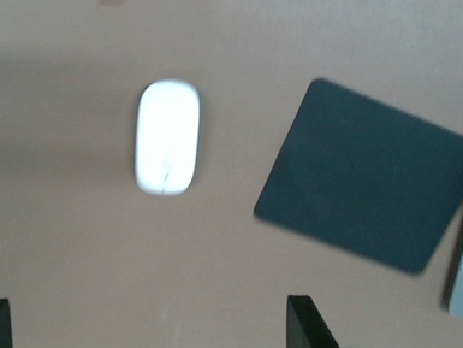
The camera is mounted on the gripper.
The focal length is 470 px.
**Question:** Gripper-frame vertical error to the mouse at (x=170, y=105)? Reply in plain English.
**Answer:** You'd move 6.0 cm up.

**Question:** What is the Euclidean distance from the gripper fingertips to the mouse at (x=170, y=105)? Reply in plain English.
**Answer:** That's about 30.5 cm.

